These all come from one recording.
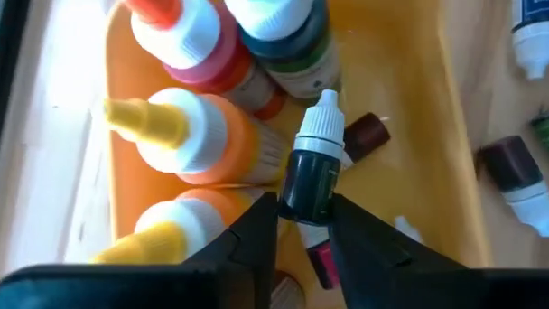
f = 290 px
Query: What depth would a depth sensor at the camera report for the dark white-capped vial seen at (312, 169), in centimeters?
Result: ~9.2 cm
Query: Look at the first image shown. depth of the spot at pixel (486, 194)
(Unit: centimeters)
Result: ~14.6 cm
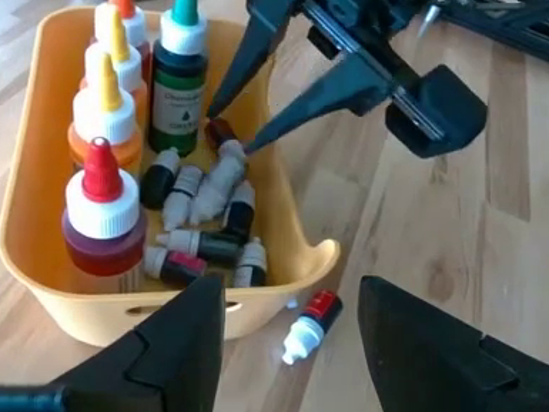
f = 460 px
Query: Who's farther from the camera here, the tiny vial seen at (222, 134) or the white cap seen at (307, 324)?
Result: the tiny vial
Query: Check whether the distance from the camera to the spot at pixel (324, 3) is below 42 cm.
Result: yes
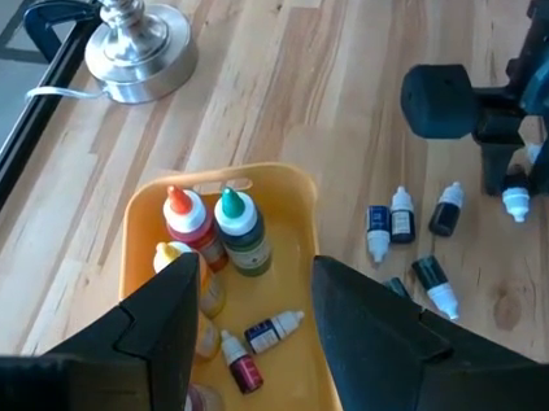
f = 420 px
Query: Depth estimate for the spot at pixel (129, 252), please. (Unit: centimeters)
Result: ~29.9 cm
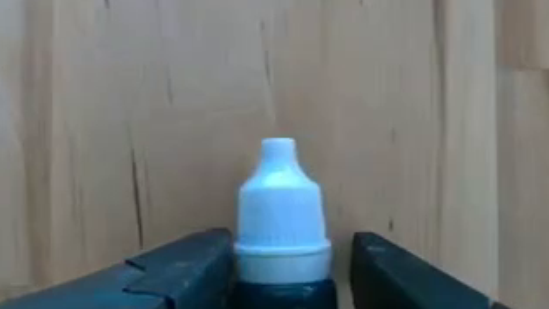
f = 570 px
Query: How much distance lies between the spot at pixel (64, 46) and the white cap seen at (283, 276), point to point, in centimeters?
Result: ~5.3 cm
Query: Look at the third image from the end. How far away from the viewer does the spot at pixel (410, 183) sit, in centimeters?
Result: ~37.8 cm
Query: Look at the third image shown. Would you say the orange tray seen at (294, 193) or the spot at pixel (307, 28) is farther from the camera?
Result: the spot at pixel (307, 28)
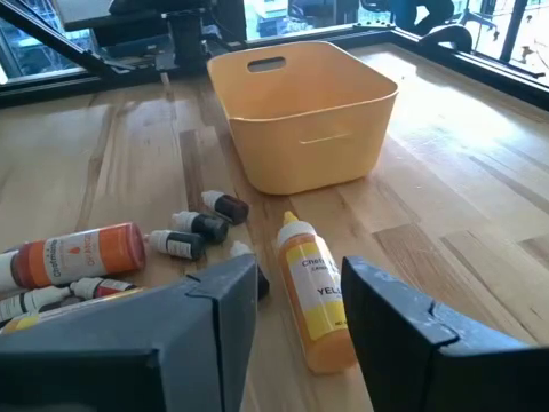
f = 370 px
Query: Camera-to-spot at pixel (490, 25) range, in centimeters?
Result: ~328.8 cm
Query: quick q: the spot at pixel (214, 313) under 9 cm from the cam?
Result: yes
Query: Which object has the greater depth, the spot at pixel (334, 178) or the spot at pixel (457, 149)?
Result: the spot at pixel (457, 149)
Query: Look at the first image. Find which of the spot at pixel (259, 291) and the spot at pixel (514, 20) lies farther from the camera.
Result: the spot at pixel (514, 20)
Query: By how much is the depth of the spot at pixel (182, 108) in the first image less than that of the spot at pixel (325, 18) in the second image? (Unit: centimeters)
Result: 15.2 cm
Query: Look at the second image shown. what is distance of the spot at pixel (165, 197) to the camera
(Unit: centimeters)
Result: ~28.6 cm
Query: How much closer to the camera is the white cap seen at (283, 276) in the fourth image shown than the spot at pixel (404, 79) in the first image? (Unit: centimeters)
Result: 7.5 cm
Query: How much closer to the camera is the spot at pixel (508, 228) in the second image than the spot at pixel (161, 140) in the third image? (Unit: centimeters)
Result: 6.8 cm
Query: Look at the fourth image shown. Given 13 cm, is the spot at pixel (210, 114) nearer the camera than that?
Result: yes
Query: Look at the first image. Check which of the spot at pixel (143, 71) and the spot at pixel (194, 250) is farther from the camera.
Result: the spot at pixel (143, 71)
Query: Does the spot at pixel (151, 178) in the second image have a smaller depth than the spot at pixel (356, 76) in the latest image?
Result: yes
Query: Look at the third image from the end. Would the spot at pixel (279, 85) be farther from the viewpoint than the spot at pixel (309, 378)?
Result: yes
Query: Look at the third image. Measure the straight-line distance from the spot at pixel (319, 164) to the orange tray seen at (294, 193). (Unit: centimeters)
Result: ~8.3 cm
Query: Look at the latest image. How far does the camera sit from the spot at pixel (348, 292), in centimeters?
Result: ~9.8 cm
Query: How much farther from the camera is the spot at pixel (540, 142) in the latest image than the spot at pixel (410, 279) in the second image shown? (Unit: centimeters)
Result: 5.4 cm
